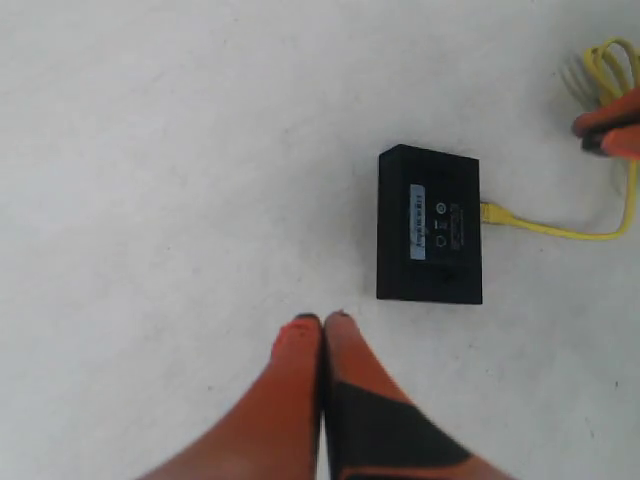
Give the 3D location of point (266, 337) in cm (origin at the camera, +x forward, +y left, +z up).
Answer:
(24.7, 2.6, -6.0)

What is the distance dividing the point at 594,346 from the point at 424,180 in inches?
6.83

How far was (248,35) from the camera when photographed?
26.8cm

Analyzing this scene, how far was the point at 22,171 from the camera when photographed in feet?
0.706

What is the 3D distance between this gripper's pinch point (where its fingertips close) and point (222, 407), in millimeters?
135

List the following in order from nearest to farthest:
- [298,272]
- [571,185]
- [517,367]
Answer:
1. [298,272]
2. [517,367]
3. [571,185]

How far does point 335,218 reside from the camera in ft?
0.893

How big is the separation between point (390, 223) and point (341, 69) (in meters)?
0.096

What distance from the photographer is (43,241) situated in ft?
0.703

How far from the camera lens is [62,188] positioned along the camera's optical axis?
0.220m

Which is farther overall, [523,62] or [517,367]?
[523,62]

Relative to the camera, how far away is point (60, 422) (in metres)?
0.207

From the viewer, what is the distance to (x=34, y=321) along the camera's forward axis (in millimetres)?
209

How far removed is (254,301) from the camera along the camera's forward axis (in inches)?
9.72

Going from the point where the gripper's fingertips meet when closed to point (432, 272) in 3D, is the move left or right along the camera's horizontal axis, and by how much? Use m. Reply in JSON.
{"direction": "right", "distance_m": 0.059}

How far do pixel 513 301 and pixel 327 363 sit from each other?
0.244 m

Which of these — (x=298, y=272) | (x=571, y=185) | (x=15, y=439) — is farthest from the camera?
(x=571, y=185)

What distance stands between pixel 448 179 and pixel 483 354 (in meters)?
0.107

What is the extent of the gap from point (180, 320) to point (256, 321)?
0.037 m

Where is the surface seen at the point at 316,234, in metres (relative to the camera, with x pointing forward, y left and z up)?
(0.266, 0.001, -0.009)

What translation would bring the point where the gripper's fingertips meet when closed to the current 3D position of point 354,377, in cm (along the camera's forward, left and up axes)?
(-3.4, -0.5, 0.4)

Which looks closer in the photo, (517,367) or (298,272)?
(298,272)

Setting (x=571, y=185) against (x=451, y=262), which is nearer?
(x=451, y=262)

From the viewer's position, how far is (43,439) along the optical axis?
0.670ft

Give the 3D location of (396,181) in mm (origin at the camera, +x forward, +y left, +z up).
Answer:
(265, -42, 20)

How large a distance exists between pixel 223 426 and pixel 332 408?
0.028 meters

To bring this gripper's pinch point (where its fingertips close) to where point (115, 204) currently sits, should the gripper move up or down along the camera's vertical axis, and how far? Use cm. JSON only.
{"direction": "up", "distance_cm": 3.8}
